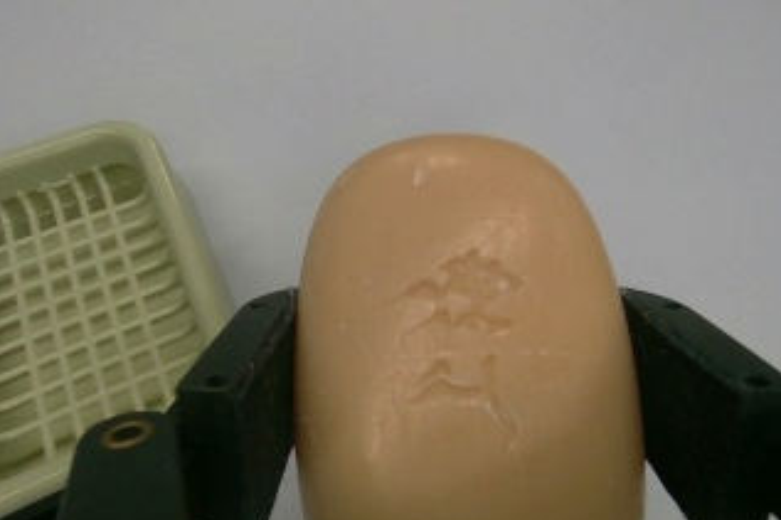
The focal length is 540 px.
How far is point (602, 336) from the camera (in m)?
0.082
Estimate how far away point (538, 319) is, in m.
0.079
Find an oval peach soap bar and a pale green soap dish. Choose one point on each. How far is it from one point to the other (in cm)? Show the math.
Oval peach soap bar: at (471, 454), depth ≈ 7.2 cm
Pale green soap dish: at (62, 296), depth ≈ 17.4 cm
Difference in the image plane ≈ 12.2 cm
Depth difference = 17.4 - 7.2 = 10.2 cm
Total distance = √(difference in the image plane² + depth difference²) = √(12.2² + 10.2²) = 15.9 cm
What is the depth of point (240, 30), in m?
0.263
